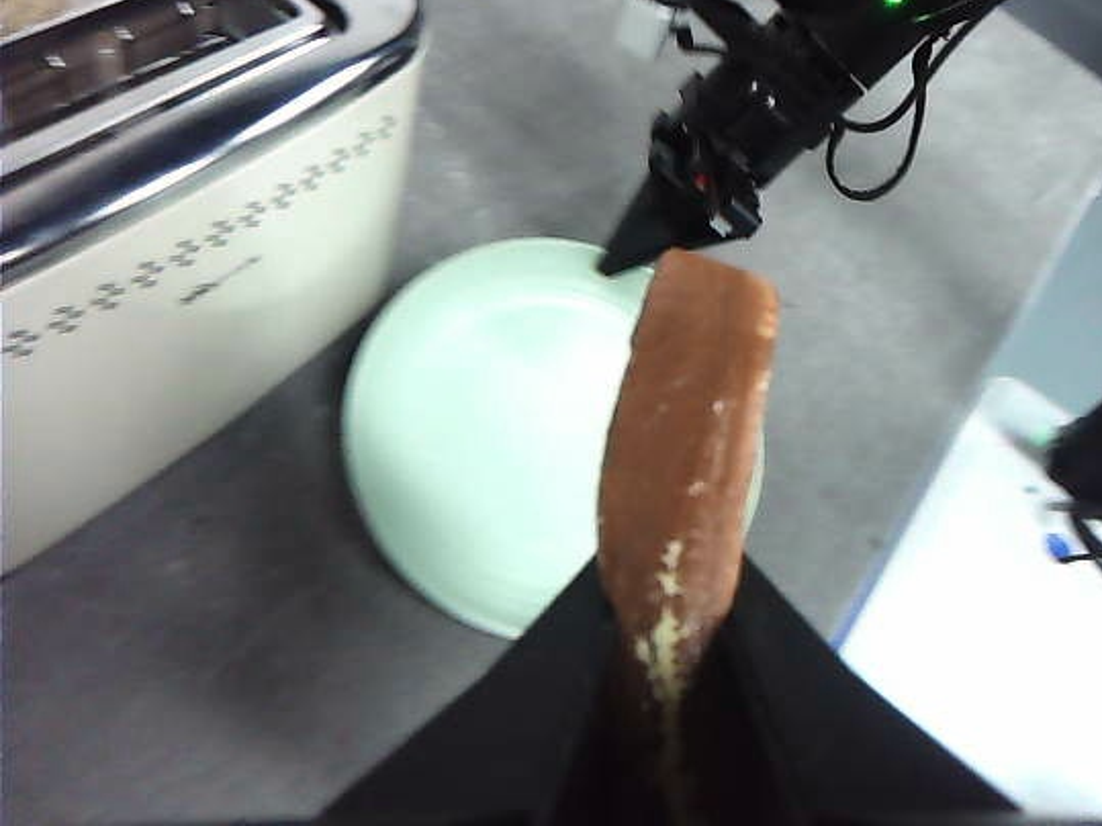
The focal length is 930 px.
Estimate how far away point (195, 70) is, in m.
0.30
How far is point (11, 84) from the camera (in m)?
0.30
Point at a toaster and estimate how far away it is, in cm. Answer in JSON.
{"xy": [207, 109], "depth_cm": 29.4}
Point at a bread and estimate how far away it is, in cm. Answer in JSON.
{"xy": [687, 416], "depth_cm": 9.5}
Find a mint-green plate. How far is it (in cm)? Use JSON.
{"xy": [487, 371], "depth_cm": 49.3}
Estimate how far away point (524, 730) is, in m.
0.08
